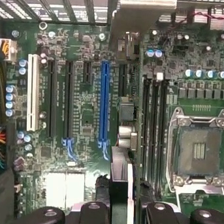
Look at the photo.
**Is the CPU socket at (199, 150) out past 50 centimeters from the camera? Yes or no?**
no

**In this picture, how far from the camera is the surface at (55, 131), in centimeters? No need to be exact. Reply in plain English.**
The surface at (55, 131) appears at a camera distance of 30 centimeters.

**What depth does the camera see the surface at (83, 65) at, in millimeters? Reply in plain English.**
Along the camera's viewing axis, the surface at (83, 65) is 298 millimeters out.

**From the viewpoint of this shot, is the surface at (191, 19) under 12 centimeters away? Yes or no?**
no

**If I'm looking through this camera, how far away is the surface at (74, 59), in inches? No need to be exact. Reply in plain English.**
The distance from the camera to the surface at (74, 59) is 12 inches.

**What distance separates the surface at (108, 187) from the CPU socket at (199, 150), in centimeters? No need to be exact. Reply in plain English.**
The distance separating the surface at (108, 187) and the CPU socket at (199, 150) is roughly 21 centimeters.

